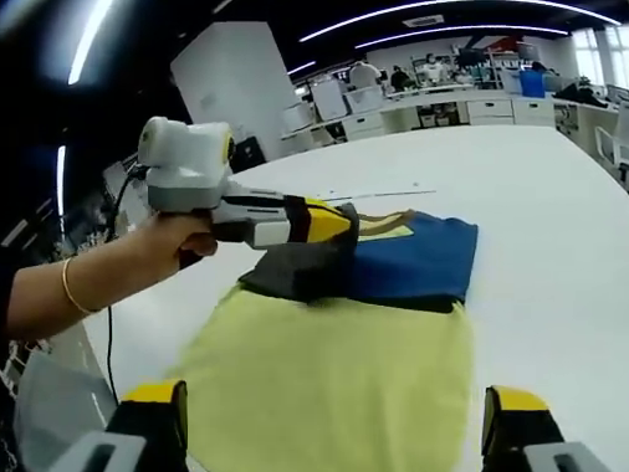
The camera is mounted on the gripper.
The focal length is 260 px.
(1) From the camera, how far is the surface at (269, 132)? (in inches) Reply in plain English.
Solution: About 111.2 inches.
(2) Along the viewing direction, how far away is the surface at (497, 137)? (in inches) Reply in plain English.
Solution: I'd say 24.9 inches.
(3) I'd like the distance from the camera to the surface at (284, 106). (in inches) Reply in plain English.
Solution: Depth: 115.1 inches.
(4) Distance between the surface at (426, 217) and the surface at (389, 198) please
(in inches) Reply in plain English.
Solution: It comes to 5.0 inches.
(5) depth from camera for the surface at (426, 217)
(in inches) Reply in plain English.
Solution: Somewhere near 14.8 inches.
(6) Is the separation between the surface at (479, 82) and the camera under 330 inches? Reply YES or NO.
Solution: YES
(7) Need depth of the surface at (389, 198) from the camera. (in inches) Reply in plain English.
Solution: It's about 19.3 inches away.
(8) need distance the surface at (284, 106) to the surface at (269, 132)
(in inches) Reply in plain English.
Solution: 17.1 inches or so.
